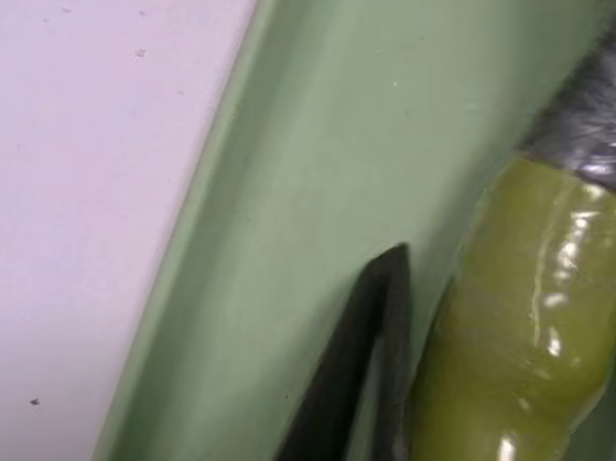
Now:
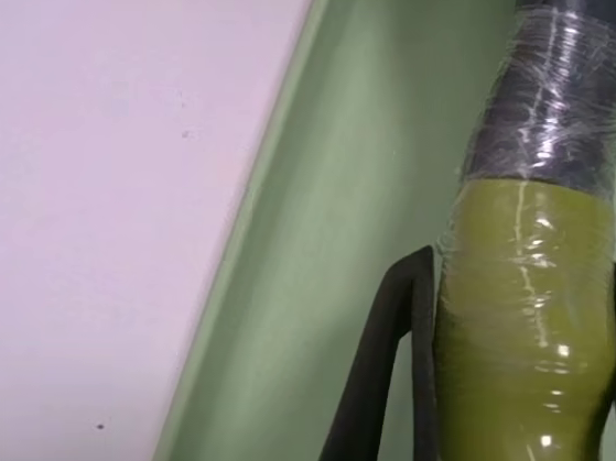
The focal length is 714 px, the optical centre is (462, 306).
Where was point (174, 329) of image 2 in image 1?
[127, 286]
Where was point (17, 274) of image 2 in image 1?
out of view
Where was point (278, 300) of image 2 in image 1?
[252, 254]
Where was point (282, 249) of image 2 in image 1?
[258, 193]
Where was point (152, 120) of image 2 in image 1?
[102, 34]
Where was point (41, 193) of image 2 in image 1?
out of view
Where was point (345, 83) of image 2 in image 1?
out of view
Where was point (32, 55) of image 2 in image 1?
out of view
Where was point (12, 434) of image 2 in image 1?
out of view
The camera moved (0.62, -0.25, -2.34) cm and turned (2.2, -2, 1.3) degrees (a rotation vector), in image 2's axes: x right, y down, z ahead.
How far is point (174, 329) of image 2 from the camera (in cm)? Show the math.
Match in image 1: (127, 286)
Lens distortion: small
Without the rotation = (127, 286) rotated by (-2.2, 2, -1.3) degrees = (157, 321)
Disparity in x = 157 - 174 = -17 px
Pixels from centre = 157 - 462 = -305 px
Depth = (focal length · move right - pixels from centre · move ahead) / disparity = (714 · 0.62 - (-305) · (-2.34)) / (-17) = (442.68 - 713.7) / (-17) = -271.02 / (-17) = 15.9 cm
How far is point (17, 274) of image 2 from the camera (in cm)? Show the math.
Match in image 1: out of view, so can't triangulate
Depth by eye ≈ 15.7 cm
